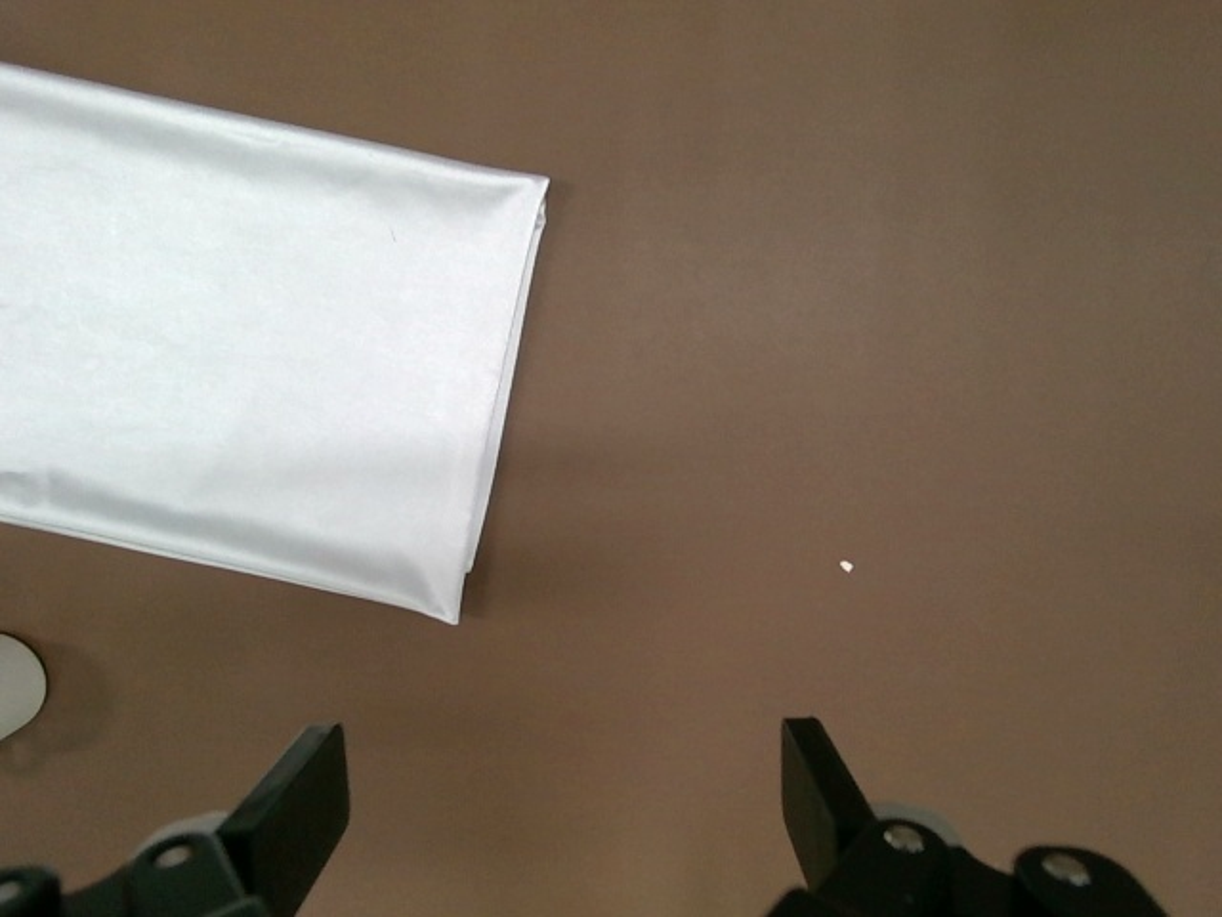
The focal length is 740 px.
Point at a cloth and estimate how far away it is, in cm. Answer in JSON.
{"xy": [260, 316], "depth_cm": 57.3}
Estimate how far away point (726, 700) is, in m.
0.612
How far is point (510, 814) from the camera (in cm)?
62.6
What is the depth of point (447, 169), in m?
0.557
